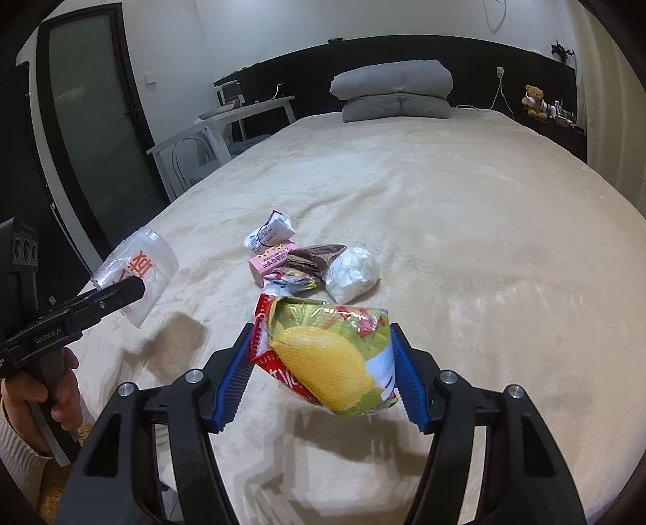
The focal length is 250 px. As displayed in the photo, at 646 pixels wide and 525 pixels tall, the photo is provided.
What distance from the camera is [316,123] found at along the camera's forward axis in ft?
4.319

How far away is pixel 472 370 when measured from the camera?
155 mm

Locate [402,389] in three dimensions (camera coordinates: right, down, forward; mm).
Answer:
(33, 48, 86)

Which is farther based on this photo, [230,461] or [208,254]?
[208,254]

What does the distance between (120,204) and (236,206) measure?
120.3 centimetres

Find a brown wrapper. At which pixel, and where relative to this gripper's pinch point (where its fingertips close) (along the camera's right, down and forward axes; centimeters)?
(314, 259), offset (-0.6, -4.5, 12.0)

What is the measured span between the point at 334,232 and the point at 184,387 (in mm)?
290

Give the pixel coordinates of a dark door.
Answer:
(93,121)

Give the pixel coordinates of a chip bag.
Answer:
[327,355]

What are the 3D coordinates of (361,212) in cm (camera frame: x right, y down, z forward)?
(6.2, -8.2, 35.8)

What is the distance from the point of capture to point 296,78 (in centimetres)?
147.1

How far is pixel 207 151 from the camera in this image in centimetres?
157.2

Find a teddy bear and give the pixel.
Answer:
(533, 101)

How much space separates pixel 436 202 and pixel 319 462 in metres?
0.361

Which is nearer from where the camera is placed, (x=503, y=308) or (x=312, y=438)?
(x=312, y=438)

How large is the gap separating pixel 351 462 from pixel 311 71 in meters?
2.044

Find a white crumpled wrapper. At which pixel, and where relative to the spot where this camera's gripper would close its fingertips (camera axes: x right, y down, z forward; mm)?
[268,234], offset (-63, -78, 166)

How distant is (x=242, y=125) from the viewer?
1.809 meters

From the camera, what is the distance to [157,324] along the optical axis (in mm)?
262

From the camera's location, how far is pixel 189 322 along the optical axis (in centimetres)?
26.3

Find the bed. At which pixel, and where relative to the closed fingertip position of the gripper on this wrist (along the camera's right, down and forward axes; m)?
(464, 242), offset (0.174, -0.067, 0.133)

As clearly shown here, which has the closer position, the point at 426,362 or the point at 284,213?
the point at 426,362

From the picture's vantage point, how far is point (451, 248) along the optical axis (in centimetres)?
25.9
